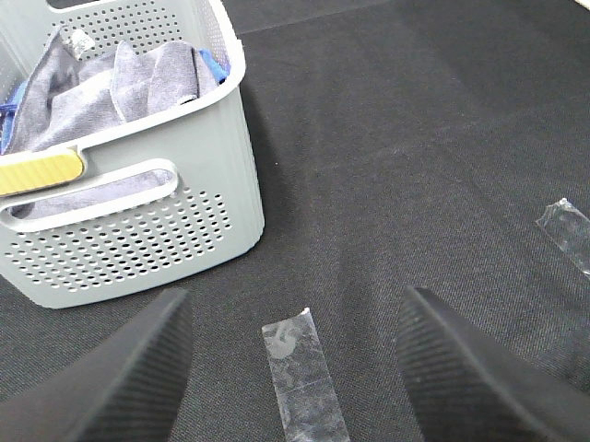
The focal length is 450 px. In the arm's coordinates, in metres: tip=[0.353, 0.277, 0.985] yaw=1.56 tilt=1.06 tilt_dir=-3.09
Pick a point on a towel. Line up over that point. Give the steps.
Towel: at (102, 92)
Where the gripper would land: below the image
Gap right in the image ≈ -0.211 m
Gap up in the image ≈ 0.340 m
Image right, in the arm's axes = (cos(yaw), sin(yaw)) = (cos(1.56), sin(1.56)) = (0.011, 1.000)
Image up, in the arm's axes = (-sin(yaw), cos(yaw)) = (-1.000, 0.011)
Move = gap right × image right + gap up × image up = -0.211 × (0.011, 1.000) + 0.340 × (-1.000, 0.011) = (-0.342, -0.207) m
New position = tip + move = (0.353, 0.277) + (-0.342, -0.207) = (0.011, 0.070) m
Distance to move = √((-0.342)² + (-0.207)²) = 0.400 m
Lined up to begin with (within 0.02 m)? 0.400 ≥ 0.02, so no
